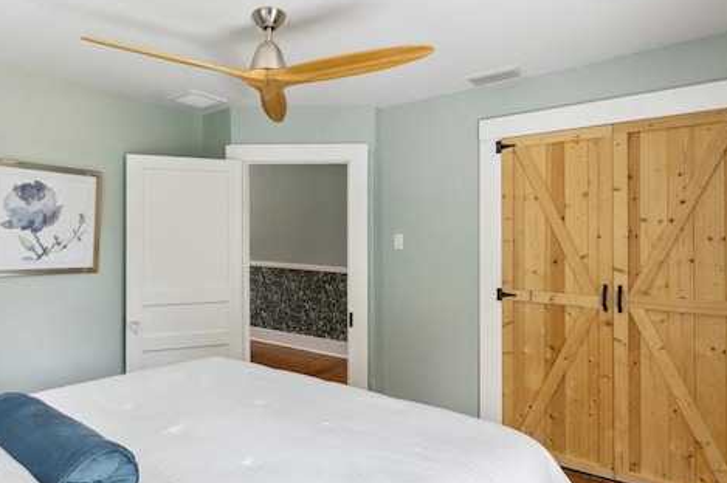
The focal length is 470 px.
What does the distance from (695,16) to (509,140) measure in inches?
42.1

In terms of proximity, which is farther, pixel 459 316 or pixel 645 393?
pixel 459 316

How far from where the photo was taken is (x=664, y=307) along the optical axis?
2694mm

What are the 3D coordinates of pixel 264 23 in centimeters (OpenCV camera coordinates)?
(-44, -96, 205)

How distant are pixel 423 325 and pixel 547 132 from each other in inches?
60.1

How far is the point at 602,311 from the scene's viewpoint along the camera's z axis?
2857 mm

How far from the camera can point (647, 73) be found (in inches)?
107

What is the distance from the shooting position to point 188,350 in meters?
3.27

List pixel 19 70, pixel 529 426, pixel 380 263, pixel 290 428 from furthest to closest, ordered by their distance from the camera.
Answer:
1. pixel 380 263
2. pixel 529 426
3. pixel 19 70
4. pixel 290 428

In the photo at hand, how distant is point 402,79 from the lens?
3.04 meters

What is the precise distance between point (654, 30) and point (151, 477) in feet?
9.38

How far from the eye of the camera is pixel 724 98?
2.53m

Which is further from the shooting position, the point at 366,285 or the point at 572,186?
the point at 366,285

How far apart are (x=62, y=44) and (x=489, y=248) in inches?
109

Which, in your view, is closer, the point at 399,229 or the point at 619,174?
the point at 619,174

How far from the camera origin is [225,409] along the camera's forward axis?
174 cm

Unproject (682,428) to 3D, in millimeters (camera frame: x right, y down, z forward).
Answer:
(1628, 961, 2645)

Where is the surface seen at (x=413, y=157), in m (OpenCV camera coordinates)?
(0.35, -0.62, 3.53)

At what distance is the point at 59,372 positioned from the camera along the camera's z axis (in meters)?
2.83

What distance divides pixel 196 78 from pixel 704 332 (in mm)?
3157

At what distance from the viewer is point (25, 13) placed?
1.99 meters

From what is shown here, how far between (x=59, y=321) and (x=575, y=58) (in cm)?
347

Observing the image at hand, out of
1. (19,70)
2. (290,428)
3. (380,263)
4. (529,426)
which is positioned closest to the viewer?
(290,428)
